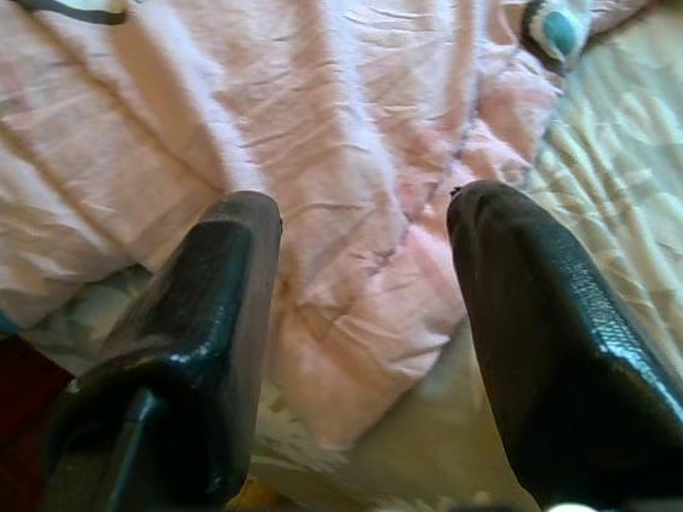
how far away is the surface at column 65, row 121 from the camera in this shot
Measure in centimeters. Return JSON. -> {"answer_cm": 23.9}
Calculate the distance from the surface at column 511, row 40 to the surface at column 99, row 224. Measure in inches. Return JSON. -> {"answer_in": 10.1}
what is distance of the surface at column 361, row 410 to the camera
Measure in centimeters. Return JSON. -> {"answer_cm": 21.8}
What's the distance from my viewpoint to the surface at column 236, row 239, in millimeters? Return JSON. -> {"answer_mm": 71}
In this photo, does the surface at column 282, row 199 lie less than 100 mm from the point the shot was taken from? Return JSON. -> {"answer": false}
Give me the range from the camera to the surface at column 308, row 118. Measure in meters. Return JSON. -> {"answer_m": 0.240}
